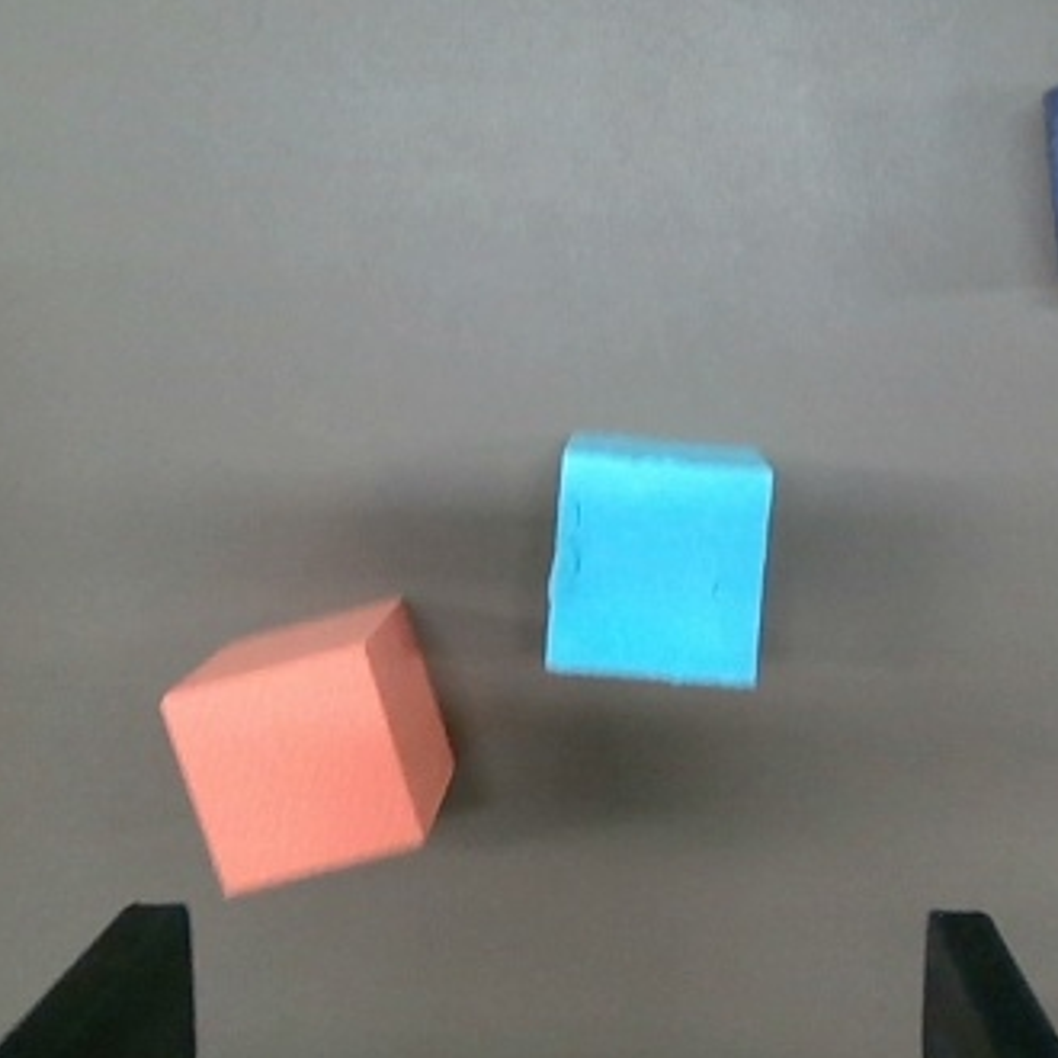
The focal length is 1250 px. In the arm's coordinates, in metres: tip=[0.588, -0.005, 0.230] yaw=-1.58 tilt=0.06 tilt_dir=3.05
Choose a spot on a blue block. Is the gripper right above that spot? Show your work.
Blue block: pixel (655, 585)
Going straight down, the gripper lands at: (607, 597)
Offset right in the image ≈ 0.013 m
Offset up in the image ≈ 0.003 m
Image right, in the arm's axes = (cos(yaw), sin(yaw)) = (cos(-1.58), sin(-1.58)) = (-0.009, -1.000)
Image up, in the arm's axes = (-sin(yaw), cos(yaw)) = (1.000, -0.009)
Move = offset right · image right + offset up · image up = 0.013 · (-0.009, -1.000) + 0.003 · (1.000, -0.009) = (0.003, -0.013) m
Target = tip + move = (0.588, -0.005) + (0.003, -0.013) = (0.591, -0.018) m
Length of the move = √(0.003² + (-0.013)²) = 0.013 m
Lined up (within 0.02 m)? 0.013 < 0.02, so yes
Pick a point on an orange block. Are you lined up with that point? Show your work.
Orange block: pixel (306, 735)
Going straight down, the gripper lands at: (607, 597)
Offset right in the image ≈ -0.085 m
Offset up in the image ≈ -0.037 m
Image right, in the arm's axes = (cos(yaw), sin(yaw)) = (cos(-1.58), sin(-1.58)) = (-0.009, -1.000)
Image up, in the arm's axes = (-sin(yaw), cos(yaw)) = (1.000, -0.009)
Move = offset right · image right + offset up · image up = -0.085 · (-0.009, -1.000) + (-0.037) · (1.000, -0.009) = (-0.036, 0.085) m
Target = tip + move = (0.588, -0.005) + (-0.036, 0.085) = (0.552, 0.080) m
Length of the move = √((-0.036)² + 0.085²) = 0.092 m
Lined up (within 0.02 m)? 0.092 ≥ 0.02, so no
